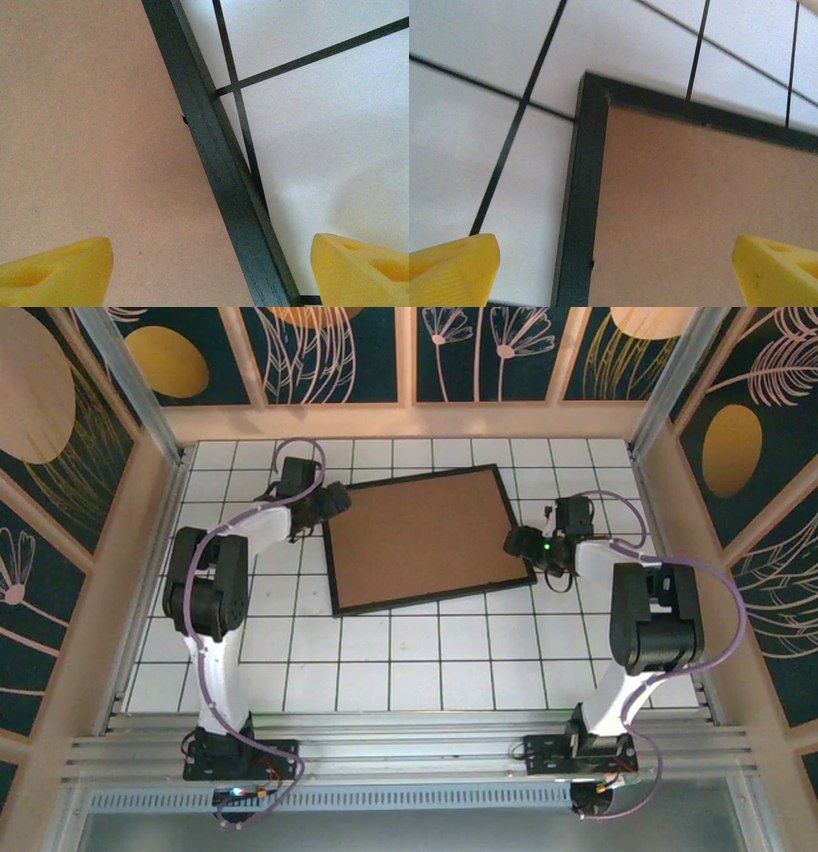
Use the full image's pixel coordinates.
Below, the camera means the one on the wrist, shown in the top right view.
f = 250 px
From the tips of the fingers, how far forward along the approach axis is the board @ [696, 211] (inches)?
2.5 inches
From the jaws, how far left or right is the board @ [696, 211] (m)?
Right 0.054 meters
